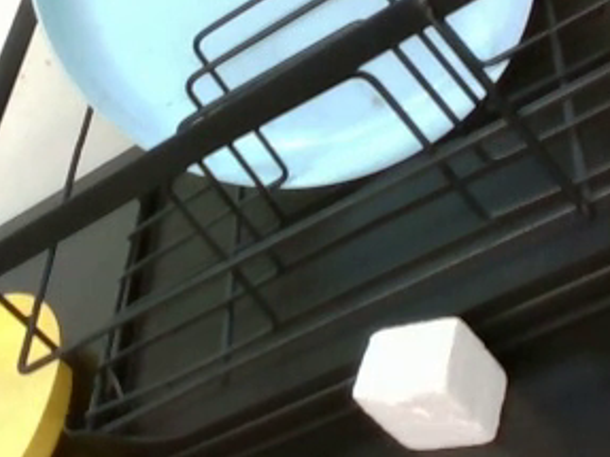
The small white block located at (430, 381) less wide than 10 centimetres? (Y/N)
Y
